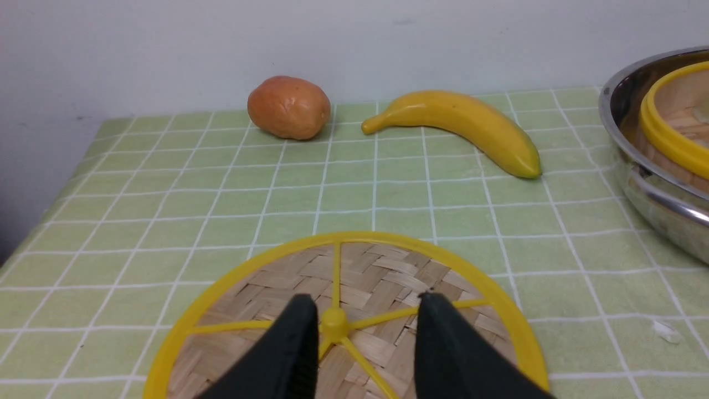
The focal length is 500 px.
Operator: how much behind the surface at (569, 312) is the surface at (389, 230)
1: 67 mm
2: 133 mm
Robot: 1
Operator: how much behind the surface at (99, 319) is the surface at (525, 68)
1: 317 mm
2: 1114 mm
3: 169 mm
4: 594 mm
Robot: 3
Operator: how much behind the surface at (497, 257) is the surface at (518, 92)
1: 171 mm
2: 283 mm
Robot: 1
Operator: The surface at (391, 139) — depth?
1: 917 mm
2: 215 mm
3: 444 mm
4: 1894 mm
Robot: 3
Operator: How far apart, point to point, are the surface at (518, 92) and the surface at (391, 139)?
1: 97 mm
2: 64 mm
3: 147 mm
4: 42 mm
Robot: 3
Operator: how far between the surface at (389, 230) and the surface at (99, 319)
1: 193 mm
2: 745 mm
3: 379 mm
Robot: 1
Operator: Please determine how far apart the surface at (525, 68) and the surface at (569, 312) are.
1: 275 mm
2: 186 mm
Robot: 1
